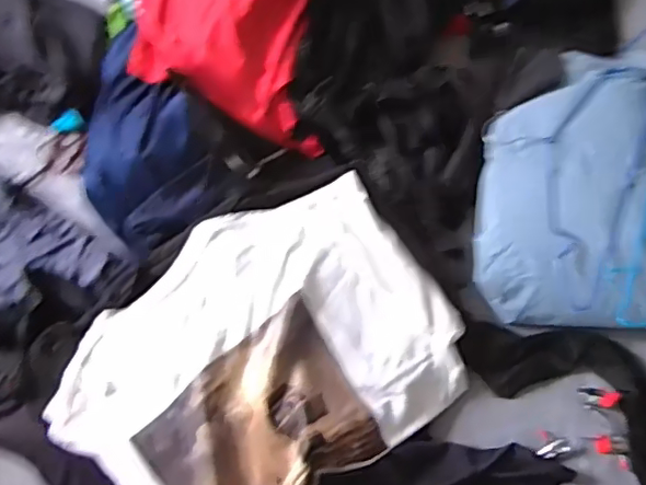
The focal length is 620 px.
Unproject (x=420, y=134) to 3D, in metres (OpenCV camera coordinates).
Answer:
(0.138, -0.151, 0.855)

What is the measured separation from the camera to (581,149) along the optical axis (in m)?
0.76

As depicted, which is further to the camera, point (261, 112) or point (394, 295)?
point (261, 112)

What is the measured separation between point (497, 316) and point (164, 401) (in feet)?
1.47

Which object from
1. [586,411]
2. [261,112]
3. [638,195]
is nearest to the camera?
[638,195]

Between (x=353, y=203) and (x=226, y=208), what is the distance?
6.82 inches

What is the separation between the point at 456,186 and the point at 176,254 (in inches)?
15.30

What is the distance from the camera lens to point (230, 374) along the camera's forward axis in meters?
0.80

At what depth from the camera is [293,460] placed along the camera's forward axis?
74.4cm

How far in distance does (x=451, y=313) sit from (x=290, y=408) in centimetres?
23.8

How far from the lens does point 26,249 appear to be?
0.95 m

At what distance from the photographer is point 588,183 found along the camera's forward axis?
0.74m

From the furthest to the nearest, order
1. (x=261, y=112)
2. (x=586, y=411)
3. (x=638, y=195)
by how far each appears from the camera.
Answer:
(x=261, y=112) → (x=586, y=411) → (x=638, y=195)

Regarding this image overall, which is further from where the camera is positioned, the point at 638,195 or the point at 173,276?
the point at 173,276

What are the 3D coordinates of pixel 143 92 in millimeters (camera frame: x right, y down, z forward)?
(-251, -212, 909)

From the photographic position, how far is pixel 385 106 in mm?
865

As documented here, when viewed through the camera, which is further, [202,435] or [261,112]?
[261,112]

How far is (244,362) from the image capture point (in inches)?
31.46

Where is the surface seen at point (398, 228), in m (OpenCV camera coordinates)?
(0.107, -0.020, 0.866)

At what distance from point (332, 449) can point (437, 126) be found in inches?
17.59

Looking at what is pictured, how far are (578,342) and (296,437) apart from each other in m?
0.39

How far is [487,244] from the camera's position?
80.1cm

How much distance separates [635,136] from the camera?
2.414 feet
